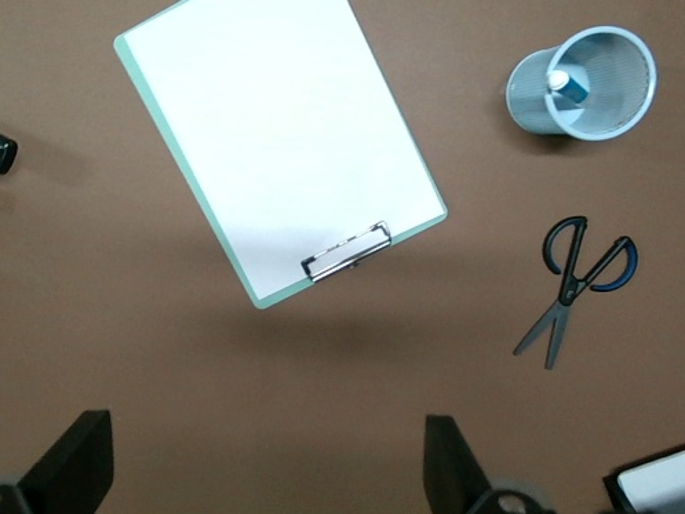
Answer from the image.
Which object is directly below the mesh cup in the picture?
The pair of scissors.
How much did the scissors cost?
The photo doesn't show what the scissors cost, so I can't tell.
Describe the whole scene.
A clipboard holding blank white paper lies on a plain brown surface, with dark-handled scissors and a light mesh cup tipped on its side to the right. The cup has a small blue and white item inside it. Dark gripper parts show along the bottom edge, and other objects are cut off at the left edge and the lower right corner.
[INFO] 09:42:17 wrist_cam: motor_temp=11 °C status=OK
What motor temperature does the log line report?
The log line reports a motor temperature of 11 °C.
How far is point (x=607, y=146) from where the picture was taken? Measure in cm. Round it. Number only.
54
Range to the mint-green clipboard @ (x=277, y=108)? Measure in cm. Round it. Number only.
52
